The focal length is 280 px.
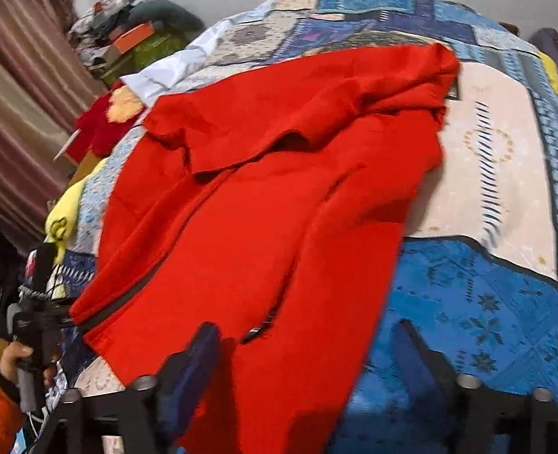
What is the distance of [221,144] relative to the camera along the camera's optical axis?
0.370 metres

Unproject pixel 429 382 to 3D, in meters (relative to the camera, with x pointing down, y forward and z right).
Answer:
(0.047, 0.068, 0.046)

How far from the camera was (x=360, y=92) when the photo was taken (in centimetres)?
27.5

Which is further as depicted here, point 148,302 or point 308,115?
point 308,115

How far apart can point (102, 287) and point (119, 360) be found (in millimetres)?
91

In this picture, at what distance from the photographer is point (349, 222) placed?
14.9 centimetres

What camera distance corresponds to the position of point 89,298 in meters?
0.218

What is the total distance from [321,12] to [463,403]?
81.2cm

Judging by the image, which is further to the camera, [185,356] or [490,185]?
[490,185]

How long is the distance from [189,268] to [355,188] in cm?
13.8

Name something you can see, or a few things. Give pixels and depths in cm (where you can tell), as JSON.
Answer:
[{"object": "jacket", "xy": [265, 196]}, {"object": "red plush toy", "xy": [99, 122], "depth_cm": 59.9}]

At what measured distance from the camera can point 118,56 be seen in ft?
3.795

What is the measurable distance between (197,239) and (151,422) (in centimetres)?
19.6

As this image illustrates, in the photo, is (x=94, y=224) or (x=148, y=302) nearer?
(x=148, y=302)

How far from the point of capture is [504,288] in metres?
0.122

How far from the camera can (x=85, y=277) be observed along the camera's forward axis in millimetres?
401

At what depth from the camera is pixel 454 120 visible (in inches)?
9.81

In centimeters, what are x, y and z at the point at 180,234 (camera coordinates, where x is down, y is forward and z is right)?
(0.7, 26.9, -9.8)
